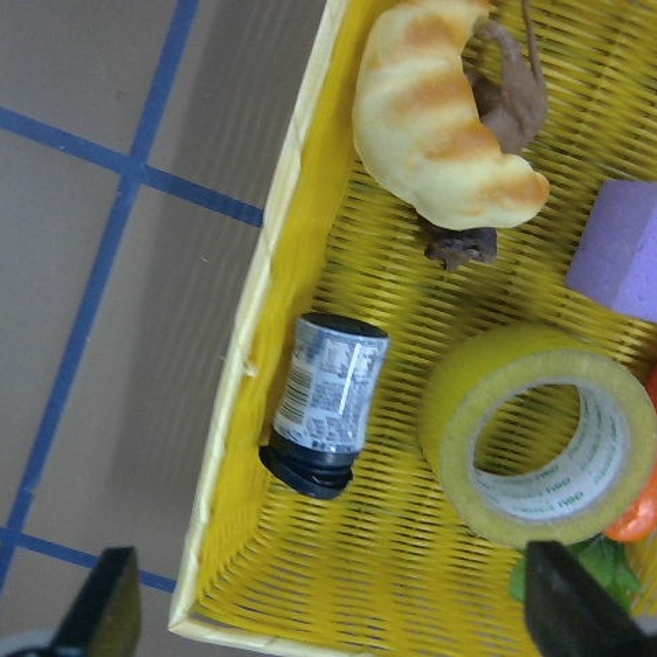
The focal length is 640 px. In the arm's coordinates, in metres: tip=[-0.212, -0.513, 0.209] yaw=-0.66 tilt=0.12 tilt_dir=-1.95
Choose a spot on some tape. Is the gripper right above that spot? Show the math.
Tape: at (568, 500)
Where the gripper would land: (294, 373)
Offset right in the picture ≈ 0.146 m
Offset up in the picture ≈ -0.077 m
Picture right, in the arm's axes = (cos(yaw), sin(yaw)) = (cos(-0.66), sin(-0.66)) = (0.790, -0.613)
Picture up, in the arm's axes = (-sin(yaw), cos(yaw)) = (0.613, 0.790)
Move = offset right × picture right + offset up × picture up = 0.146 × (0.790, -0.613) + (-0.077) × (0.613, 0.790) = (0.068, -0.150) m
Target = tip + move = (-0.212, -0.513) + (0.068, -0.150) = (-0.144, -0.663) m
Distance to move = √(0.068² + (-0.150)²) = 0.165 m
Lined up (within 0.02 m)? 0.165 ≥ 0.02, so no
